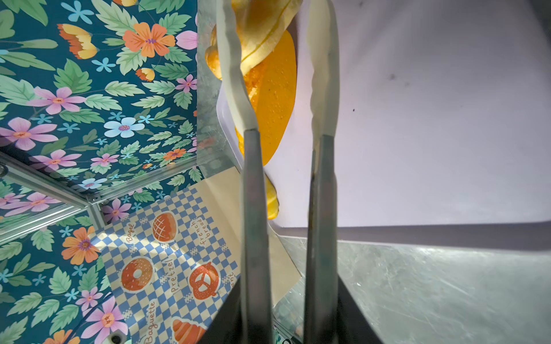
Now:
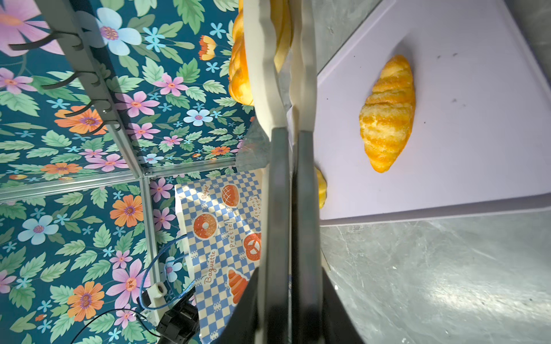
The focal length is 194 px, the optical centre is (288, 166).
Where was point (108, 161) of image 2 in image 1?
[33, 201]
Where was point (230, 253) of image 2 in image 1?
[172, 300]
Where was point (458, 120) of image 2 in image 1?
[401, 108]
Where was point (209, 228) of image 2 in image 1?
[142, 275]
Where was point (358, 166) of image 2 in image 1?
[298, 170]
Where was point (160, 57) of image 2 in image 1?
[11, 68]
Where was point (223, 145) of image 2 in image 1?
[174, 148]
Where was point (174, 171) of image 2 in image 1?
[129, 188]
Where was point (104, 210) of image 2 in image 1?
[53, 253]
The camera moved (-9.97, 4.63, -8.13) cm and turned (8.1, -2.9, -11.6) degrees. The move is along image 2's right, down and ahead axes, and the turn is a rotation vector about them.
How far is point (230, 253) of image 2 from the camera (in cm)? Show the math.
In image 1: (172, 300)
Lens distortion: small, but non-square pixels can throw off triangulation
Depth by eye ≈ 37.5 cm
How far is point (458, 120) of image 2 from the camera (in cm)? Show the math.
In image 1: (401, 108)
Lens distortion: small
Corrected for the turn = (401, 108) rotated by (-8.1, 2.9, 11.6) degrees = (418, 160)
Shift in x = 418 − 458 = -40 px
Pixels from centre = 418 − 288 = 130 px
Depth = (focal length × move right − pixels from centre × move ahead) ÷ shift = (194 × (-9.97) − 130 × (-8.13)) ÷ (-40) = (-1934.18 − (-1056.9)) ÷ (-40) = -877.28 ÷ (-40) = 21.9 cm
